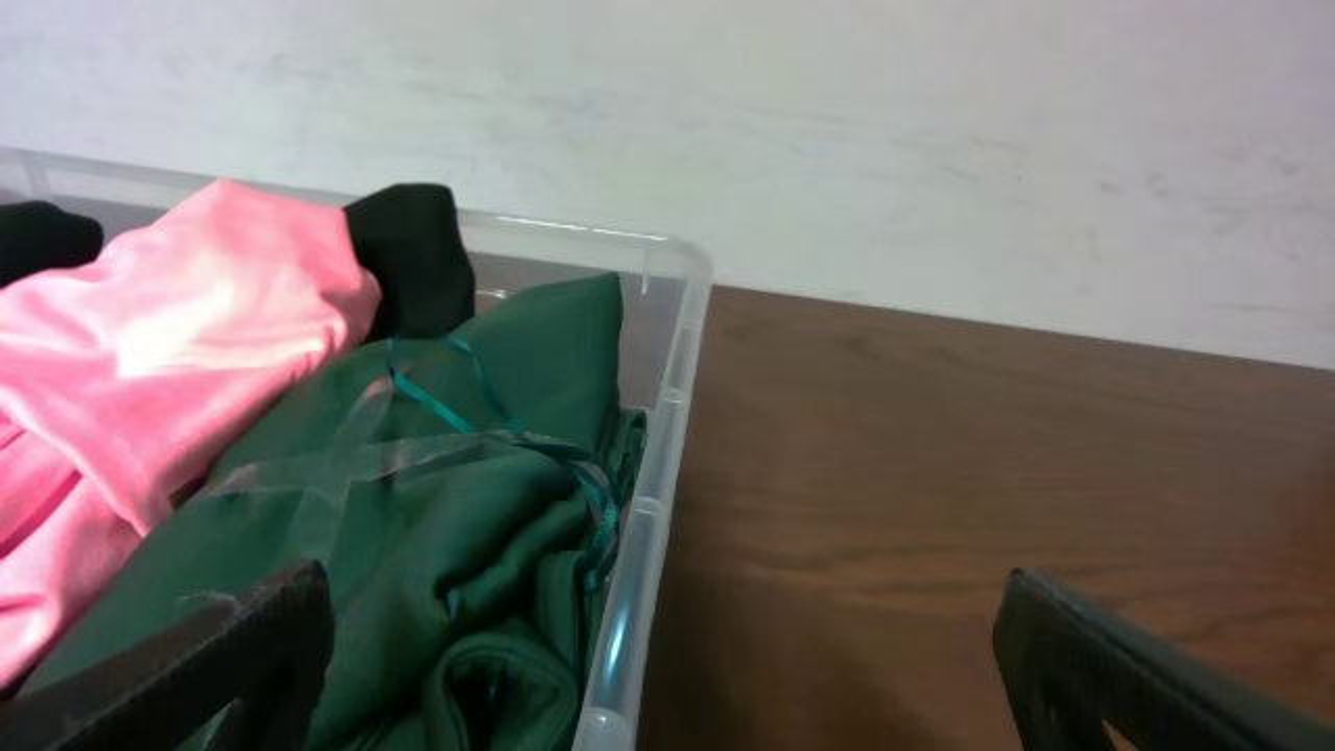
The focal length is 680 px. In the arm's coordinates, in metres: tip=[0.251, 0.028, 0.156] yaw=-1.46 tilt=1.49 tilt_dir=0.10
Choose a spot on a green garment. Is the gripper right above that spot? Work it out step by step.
Green garment: pixel (447, 539)
Going straight down, the gripper lands: below the image
Error right in the image ~ -0.041 m
Error up in the image ~ 0.034 m
Image right, in the arm's axes = (cos(yaw), sin(yaw)) = (cos(-1.46), sin(-1.46)) = (0.111, -0.994)
Image up, in the arm's axes = (-sin(yaw), cos(yaw)) = (0.994, 0.111)
Move = error right * image right + error up * image up = -0.041 * (0.111, -0.994) + 0.034 * (0.994, 0.111) = (0.029, 0.045) m
New position = tip + move = (0.251, 0.028) + (0.029, 0.045) = (0.280, 0.073) m
Length of the move = sqrt(0.029**2 + 0.045**2) = 0.054 m
Lined up (within 0.02 m)? 0.054 >= 0.02, so no
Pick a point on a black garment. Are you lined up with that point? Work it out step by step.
Black garment: pixel (405, 217)
Going straight down, the gripper lands: below the image
Error right in the image ~ -0.117 m
Error up in the image ~ 0.238 m
Image right, in the arm's axes = (cos(yaw), sin(yaw)) = (cos(-1.46), sin(-1.46)) = (0.111, -0.994)
Image up, in the arm's axes = (-sin(yaw), cos(yaw)) = (0.994, 0.111)
Move = error right * image right + error up * image up = -0.117 * (0.111, -0.994) + 0.238 * (0.994, 0.111) = (0.224, 0.143) m
New position = tip + move = (0.251, 0.028) + (0.224, 0.143) = (0.475, 0.171) m
Length of the move = sqrt(0.224**2 + 0.143**2) = 0.266 m
Lined up (within 0.02 m)? 0.266 >= 0.02, so no
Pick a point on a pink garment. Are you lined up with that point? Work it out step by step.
Pink garment: pixel (159, 336)
Going straight down, the gripper lands: below the image
Error right in the image ~ -0.163 m
Error up in the image ~ 0.131 m
Image right, in the arm's axes = (cos(yaw), sin(yaw)) = (cos(-1.46), sin(-1.46)) = (0.111, -0.994)
Image up, in the arm's axes = (-sin(yaw), cos(yaw)) = (0.994, 0.111)
Move = error right * image right + error up * image up = -0.163 * (0.111, -0.994) + 0.131 * (0.994, 0.111) = (0.112, 0.177) m
New position = tip + move = (0.251, 0.028) + (0.112, 0.177) = (0.363, 0.205) m
Length of the move = sqrt(0.112**2 + 0.177**2) = 0.209 m
Lined up (within 0.02 m)? 0.209 >= 0.02, so no
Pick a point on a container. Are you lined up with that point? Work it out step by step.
Container: pixel (633, 253)
Going straight down, the gripper lands: below the image
Error right in the image ~ -0.013 m
Error up in the image ~ 0.244 m
Image right, in the arm's axes = (cos(yaw), sin(yaw)) = (cos(-1.46), sin(-1.46)) = (0.111, -0.994)
Image up, in the arm's axes = (-sin(yaw), cos(yaw)) = (0.994, 0.111)
Move = error right * image right + error up * image up = -0.013 * (0.111, -0.994) + 0.244 * (0.994, 0.111) = (0.241, 0.040) m
New position = tip + move = (0.251, 0.028) + (0.241, 0.040) = (0.492, 0.068) m
Length of the move = sqrt(0.241**2 + 0.040**2) = 0.244 m
Lined up (within 0.02 m)? 0.244 >= 0.02, so no
